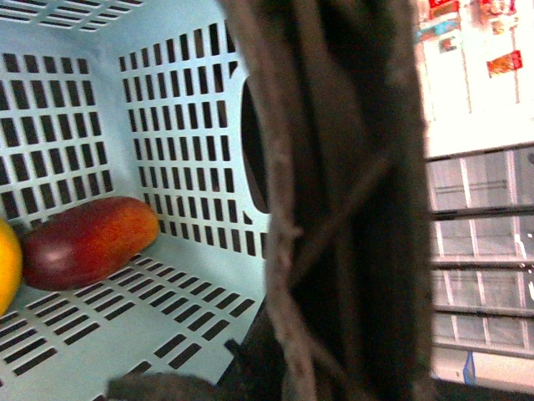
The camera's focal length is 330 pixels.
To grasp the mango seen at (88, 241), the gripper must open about 2.7in.
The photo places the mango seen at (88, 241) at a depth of 10.9in.
